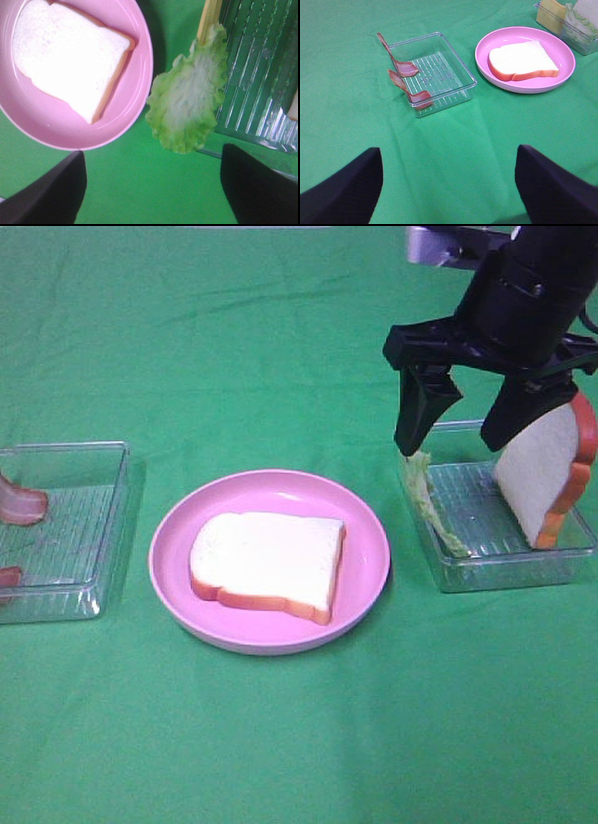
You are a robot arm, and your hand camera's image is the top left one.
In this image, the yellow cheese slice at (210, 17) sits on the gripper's right.
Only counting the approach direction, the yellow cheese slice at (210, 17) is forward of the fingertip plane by 0.095 m.
